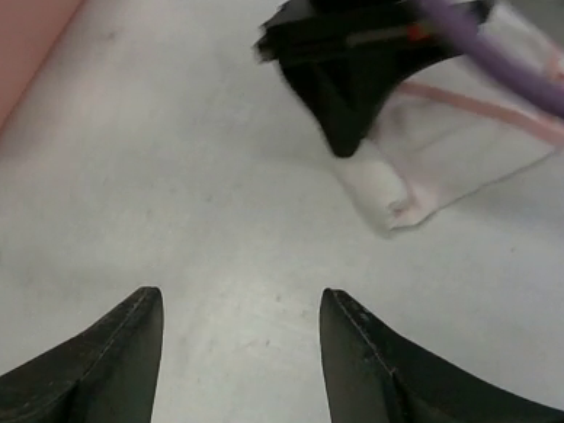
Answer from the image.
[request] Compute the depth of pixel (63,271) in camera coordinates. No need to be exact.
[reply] 34 cm, roughly.
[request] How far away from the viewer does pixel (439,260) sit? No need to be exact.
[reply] It's roughly 34 cm from the lens.
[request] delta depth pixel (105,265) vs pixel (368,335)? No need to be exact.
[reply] by 24 cm
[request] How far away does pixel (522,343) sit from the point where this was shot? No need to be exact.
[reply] I'd estimate 32 cm.
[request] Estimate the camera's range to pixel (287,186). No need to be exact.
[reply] It's roughly 36 cm from the lens.
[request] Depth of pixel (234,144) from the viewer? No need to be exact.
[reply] Its depth is about 37 cm.
